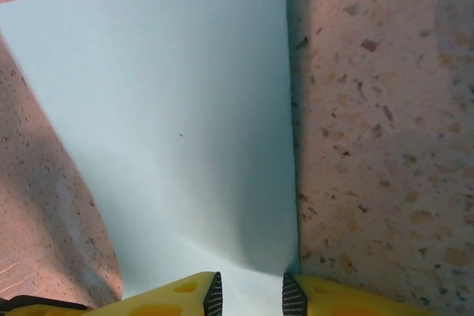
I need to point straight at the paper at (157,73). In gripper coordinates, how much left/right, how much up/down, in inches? left 1.2 / up 2.2
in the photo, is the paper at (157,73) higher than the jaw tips yes
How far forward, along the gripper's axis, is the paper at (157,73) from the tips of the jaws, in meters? 0.029
